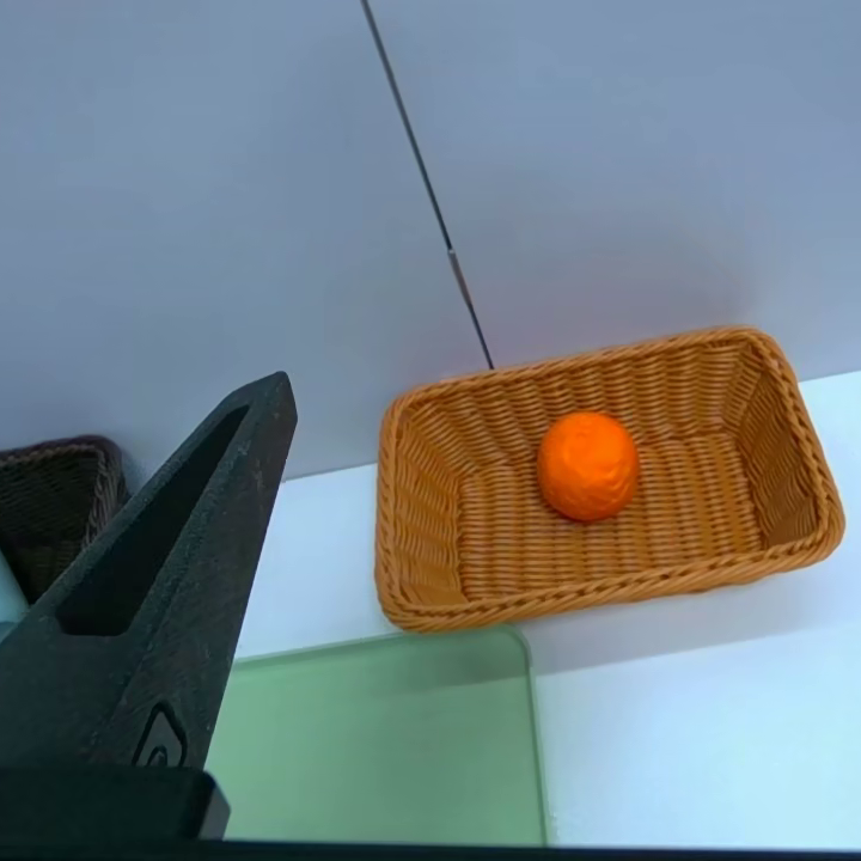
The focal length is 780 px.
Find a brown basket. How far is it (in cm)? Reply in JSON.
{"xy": [731, 518], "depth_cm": 56.7}
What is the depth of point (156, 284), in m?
0.502
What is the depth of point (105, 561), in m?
0.079
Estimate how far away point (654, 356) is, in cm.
57.9
